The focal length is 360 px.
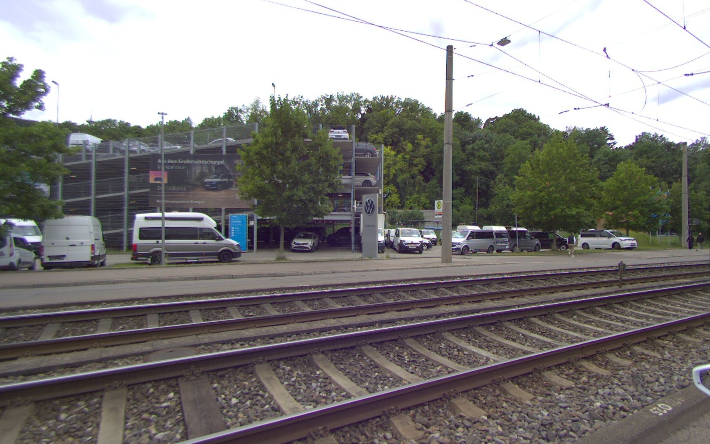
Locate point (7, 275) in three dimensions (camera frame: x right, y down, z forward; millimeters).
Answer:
(-10697, 1506, 11125)

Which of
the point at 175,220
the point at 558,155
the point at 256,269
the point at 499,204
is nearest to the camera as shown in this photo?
the point at 256,269

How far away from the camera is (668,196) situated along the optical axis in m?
41.3

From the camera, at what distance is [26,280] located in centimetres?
1065

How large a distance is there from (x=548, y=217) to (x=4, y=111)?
112 feet

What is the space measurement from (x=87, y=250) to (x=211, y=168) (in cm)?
1289

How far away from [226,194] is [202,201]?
189 centimetres

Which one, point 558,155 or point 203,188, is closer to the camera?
point 203,188

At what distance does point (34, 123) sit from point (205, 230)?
356 inches

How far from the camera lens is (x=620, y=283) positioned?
922 cm

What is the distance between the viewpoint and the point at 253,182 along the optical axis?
17597 millimetres

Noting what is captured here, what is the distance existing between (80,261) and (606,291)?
64.3 ft

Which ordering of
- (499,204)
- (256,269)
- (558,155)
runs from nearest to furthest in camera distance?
(256,269) → (558,155) → (499,204)

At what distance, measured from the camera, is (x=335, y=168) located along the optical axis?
19.4m

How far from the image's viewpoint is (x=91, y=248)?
16697mm

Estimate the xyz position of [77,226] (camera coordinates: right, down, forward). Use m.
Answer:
(-12.57, 0.09, 16.34)

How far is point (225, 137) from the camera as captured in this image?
2820 cm

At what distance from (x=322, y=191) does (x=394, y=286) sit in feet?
36.9

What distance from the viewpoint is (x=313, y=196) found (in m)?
18.1

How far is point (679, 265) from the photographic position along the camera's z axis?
15.4 meters

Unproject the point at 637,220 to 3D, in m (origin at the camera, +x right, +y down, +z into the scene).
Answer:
(26.44, -0.41, 34.40)

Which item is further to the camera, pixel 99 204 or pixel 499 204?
pixel 499 204
